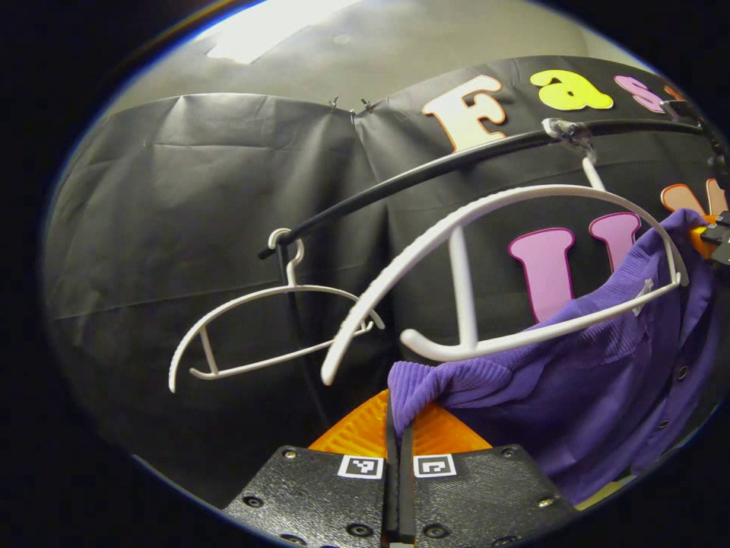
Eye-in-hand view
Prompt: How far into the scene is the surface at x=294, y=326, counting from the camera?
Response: The surface at x=294, y=326 sits about 31.6 cm away.

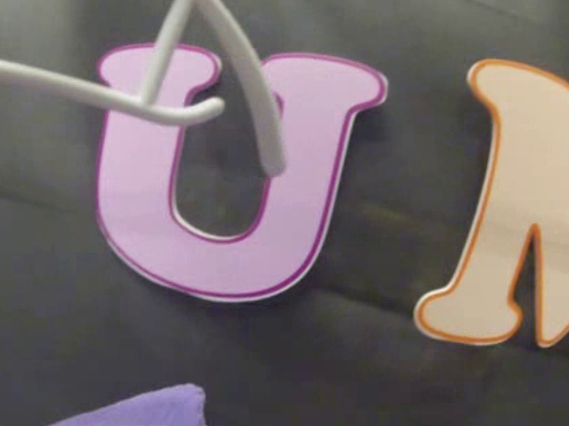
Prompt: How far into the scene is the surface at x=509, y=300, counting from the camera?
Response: The surface at x=509, y=300 sits about 37.9 cm away.

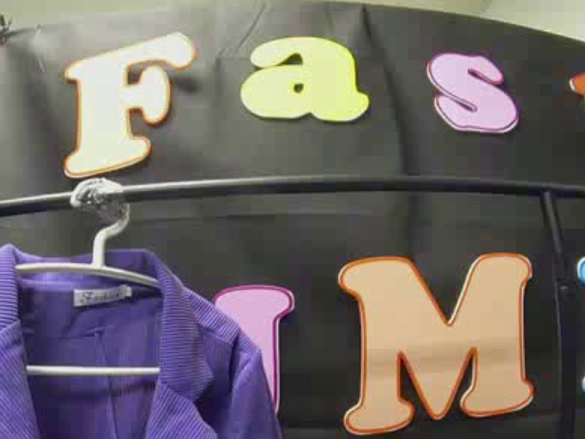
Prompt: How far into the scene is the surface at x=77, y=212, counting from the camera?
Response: The surface at x=77, y=212 sits about 78.5 cm away.

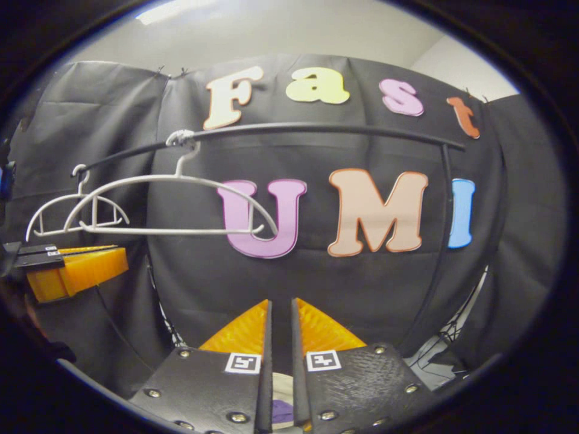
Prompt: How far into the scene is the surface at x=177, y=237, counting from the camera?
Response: The surface at x=177, y=237 sits about 66.6 cm away.

